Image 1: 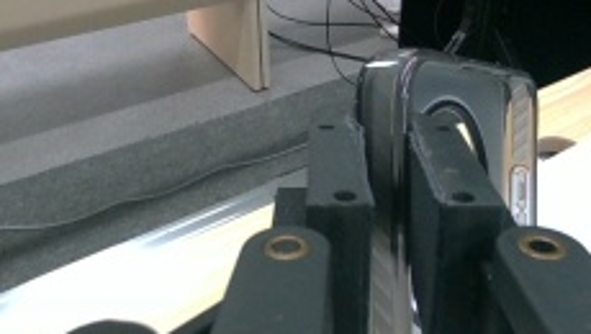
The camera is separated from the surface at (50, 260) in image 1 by 132 centimeters.
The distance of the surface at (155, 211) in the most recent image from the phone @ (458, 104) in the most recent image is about 138 centimeters.
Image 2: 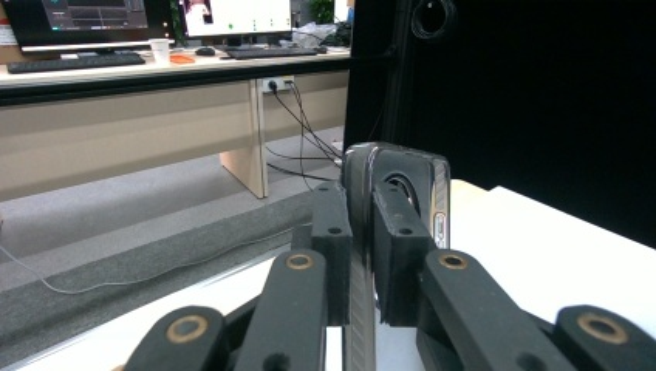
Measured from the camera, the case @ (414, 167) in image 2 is 12 centimeters away.
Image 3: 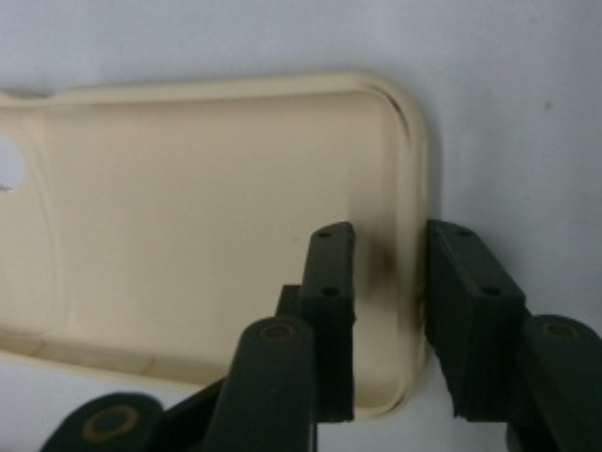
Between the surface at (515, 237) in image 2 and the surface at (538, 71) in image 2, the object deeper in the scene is the surface at (538, 71) in image 2.
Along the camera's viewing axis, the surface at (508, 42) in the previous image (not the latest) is 113 centimeters out.
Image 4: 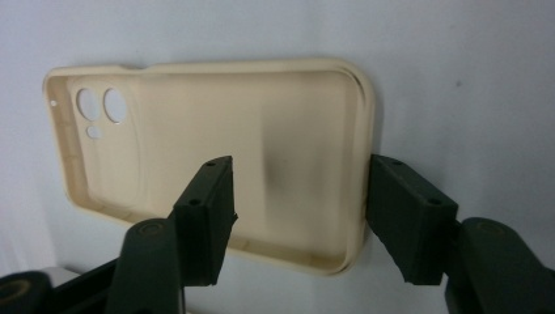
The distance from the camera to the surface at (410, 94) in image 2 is 149 centimeters.
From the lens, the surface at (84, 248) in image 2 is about 152 centimeters away.
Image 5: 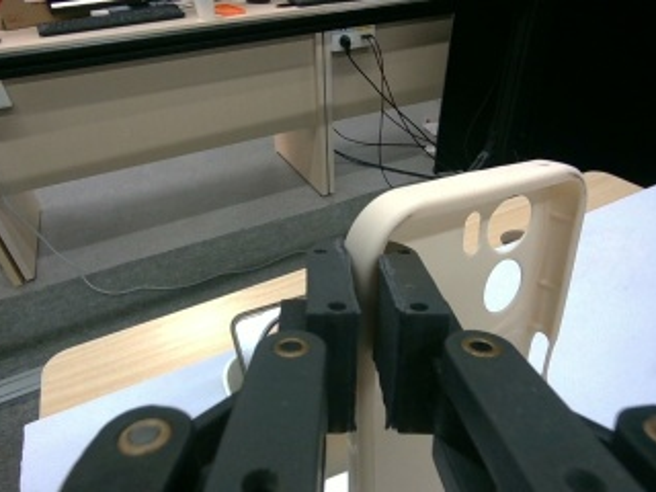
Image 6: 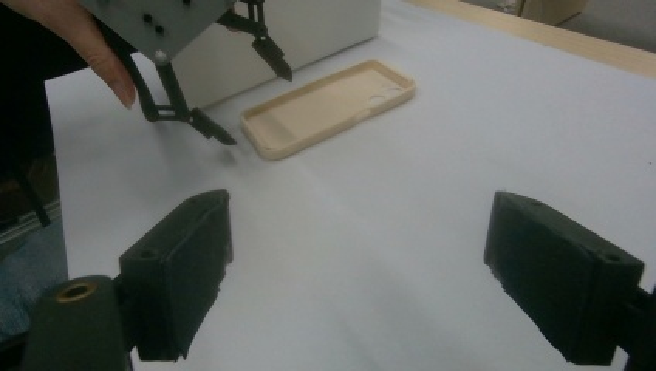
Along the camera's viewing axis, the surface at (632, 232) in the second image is 101 centimeters out.
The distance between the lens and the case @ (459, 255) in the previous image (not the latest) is 16 centimeters.
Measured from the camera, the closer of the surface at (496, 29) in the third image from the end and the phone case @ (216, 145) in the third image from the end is the surface at (496, 29) in the third image from the end.
